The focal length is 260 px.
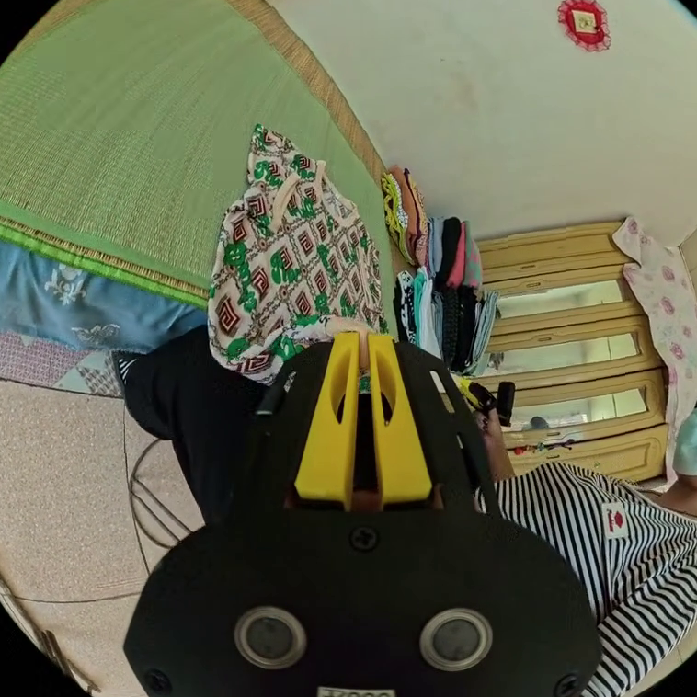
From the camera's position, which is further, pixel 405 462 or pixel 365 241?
pixel 365 241

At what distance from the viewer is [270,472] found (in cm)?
6.6

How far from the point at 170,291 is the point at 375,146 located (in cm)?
118.9

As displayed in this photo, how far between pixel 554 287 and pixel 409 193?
113.2cm

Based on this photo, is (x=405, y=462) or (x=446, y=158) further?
(x=446, y=158)

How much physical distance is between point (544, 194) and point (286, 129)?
1524mm

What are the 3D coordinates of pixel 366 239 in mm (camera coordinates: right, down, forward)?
(54, -342, 771)

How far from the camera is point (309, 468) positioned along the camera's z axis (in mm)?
68

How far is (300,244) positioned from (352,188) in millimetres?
417

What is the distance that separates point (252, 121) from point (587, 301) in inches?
77.17

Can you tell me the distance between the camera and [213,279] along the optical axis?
11.55 inches

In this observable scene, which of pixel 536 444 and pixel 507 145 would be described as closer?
pixel 507 145

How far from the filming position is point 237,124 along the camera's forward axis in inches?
13.44

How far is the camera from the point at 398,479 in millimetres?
64

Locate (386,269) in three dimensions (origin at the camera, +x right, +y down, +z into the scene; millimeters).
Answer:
(141, -295, 937)

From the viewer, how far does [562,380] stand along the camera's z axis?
1241 millimetres

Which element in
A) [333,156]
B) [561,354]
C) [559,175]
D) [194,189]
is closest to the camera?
[194,189]

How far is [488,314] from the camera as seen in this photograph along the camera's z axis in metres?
1.168

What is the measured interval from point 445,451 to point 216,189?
43.0cm

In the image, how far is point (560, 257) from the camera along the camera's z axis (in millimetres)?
1299

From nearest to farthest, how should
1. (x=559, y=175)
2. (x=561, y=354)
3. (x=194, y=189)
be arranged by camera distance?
(x=194, y=189) < (x=559, y=175) < (x=561, y=354)

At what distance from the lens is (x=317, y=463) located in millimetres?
69

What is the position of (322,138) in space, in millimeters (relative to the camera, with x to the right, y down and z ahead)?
(-84, -597, 594)
